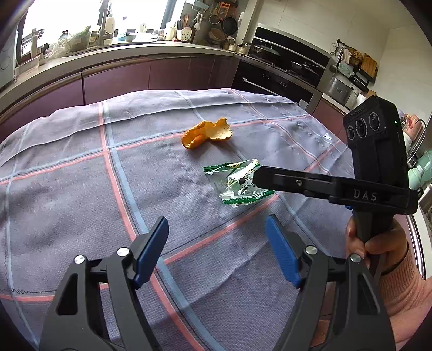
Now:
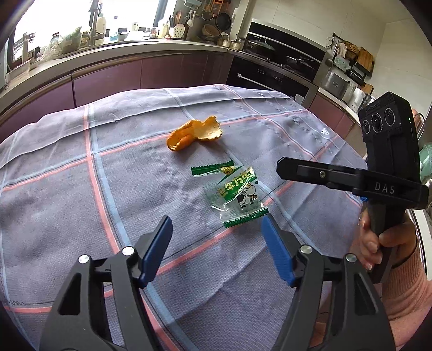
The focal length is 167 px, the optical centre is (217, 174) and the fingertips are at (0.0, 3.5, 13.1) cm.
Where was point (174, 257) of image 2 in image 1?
[189, 245]
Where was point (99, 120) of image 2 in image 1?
[114, 116]
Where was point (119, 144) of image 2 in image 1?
[134, 140]
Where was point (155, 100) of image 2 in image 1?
[168, 101]
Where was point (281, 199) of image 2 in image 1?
[286, 196]
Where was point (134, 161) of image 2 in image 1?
[150, 156]
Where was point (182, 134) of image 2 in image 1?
[195, 134]
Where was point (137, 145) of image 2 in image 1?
[152, 141]
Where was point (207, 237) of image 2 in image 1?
[220, 227]
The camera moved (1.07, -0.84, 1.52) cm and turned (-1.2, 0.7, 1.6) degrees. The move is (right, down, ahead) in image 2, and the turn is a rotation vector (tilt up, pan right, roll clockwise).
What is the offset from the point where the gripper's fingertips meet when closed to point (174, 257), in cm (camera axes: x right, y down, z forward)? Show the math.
Match in image 1: (189, 245)
Lens distortion: too large to triangulate
Depth ≈ 11.7 cm
Right of the camera ≈ -3.4 cm
Down from the camera ≈ 6.6 cm
From the fingertips = (right, down, depth) - fingertips = (-3.4, 6.6, 11.7) - (0.0, 3.5, 13.1) = (-3.4, 3.1, -1.4) cm
Between the fingers? no
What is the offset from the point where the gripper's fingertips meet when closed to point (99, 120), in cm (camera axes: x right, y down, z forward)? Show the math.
Match in image 1: (114, 116)
Lens distortion: too large to triangulate
Depth ≈ 19.5 cm
Right of the camera ≈ -17.9 cm
Down from the camera ≈ -8.2 cm
From the fingertips = (right, down, depth) - fingertips = (-17.9, -8.2, 19.5) - (0.0, 3.5, 13.1) = (-17.9, -11.7, 6.4) cm
Between the fingers? no
